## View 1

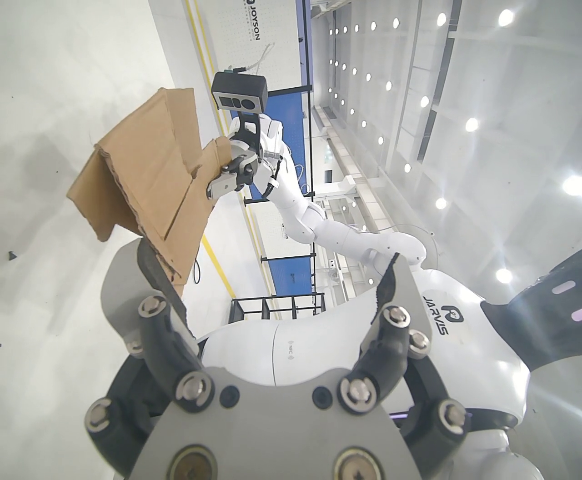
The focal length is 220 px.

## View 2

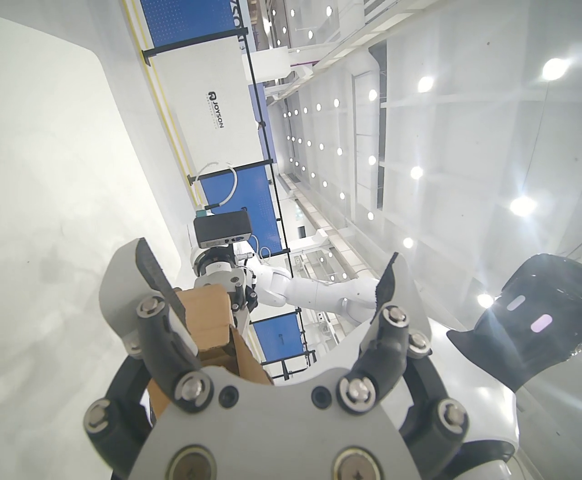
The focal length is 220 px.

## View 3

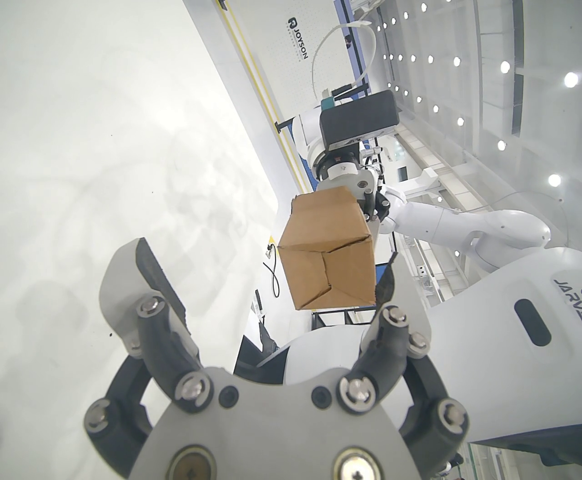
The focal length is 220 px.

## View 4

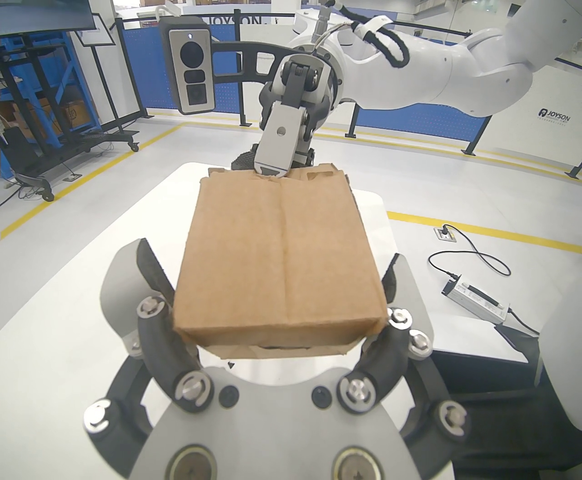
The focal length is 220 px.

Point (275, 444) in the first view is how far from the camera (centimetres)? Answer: ~5.0 cm.
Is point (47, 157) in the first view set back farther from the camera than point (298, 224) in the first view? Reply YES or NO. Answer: NO.
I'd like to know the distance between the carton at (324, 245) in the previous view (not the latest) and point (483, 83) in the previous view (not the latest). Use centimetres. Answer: ~630.8 cm.
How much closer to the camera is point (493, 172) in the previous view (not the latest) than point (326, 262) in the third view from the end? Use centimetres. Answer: 240.5 cm.
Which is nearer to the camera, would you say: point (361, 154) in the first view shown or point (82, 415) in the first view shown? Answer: Point (82, 415) in the first view shown.
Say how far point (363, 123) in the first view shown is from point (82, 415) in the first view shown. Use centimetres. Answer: ~765.6 cm.
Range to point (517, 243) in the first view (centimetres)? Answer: ~315.4 cm.
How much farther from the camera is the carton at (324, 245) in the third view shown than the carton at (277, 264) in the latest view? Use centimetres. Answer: 10.1 cm.
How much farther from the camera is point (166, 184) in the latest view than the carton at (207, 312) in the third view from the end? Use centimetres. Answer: 35.6 cm.
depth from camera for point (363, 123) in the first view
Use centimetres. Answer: ~630.2 cm.
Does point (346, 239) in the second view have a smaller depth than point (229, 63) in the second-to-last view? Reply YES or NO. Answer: NO.
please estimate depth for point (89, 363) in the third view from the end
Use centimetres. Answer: ~30.3 cm.
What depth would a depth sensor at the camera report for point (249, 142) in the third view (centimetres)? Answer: ~62.9 cm.
